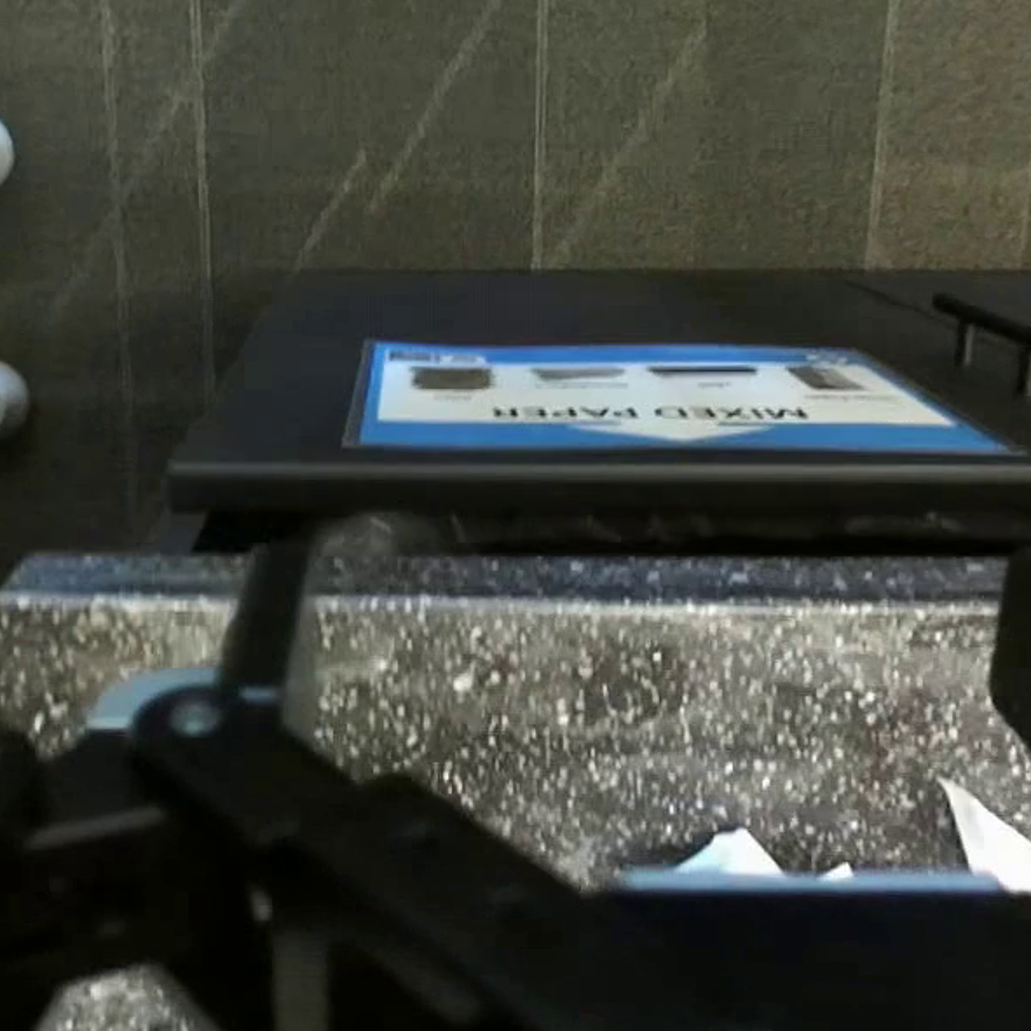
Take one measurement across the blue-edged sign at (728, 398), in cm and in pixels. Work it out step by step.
Real span ≈ 28.2 cm
Edge pixels: (362, 395), (931, 401)
Span in pixels = sqrt((931 - 362)^2 + (401 - 395)^2) = 569 px
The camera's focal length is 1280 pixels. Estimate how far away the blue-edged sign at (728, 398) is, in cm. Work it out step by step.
Depth = focal length * real span / span in pixels = 1280 * 28.2 / 569 = 63.4 cm
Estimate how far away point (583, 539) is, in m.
0.55
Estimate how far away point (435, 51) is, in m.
1.15
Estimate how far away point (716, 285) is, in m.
1.02
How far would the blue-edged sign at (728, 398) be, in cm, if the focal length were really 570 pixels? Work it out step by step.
Depth = focal length * real span / span in pixels = 570 * 28.2 / 569 = 28.2 cm
